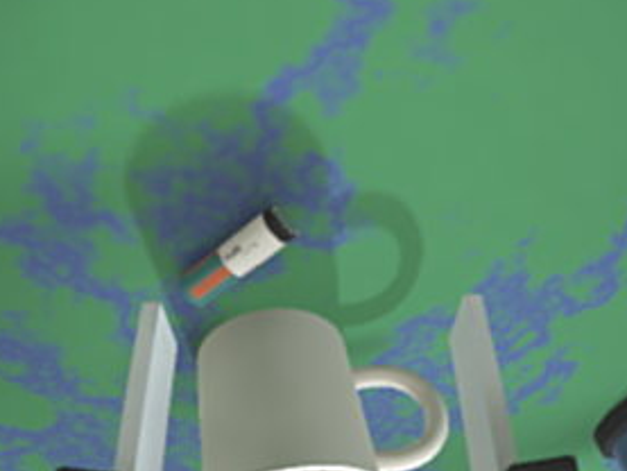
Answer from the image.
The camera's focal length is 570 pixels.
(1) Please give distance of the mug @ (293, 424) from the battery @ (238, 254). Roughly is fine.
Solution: 0.07 meters
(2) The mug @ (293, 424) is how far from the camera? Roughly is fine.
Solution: 0.20 meters
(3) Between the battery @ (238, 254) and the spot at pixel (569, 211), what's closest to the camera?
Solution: The battery @ (238, 254)
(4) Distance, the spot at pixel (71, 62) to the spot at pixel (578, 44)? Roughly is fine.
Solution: 0.18 meters
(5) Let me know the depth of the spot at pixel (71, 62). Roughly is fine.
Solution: 0.16 meters
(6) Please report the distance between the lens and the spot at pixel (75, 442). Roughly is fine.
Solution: 0.29 meters
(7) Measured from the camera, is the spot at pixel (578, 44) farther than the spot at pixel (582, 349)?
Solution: No
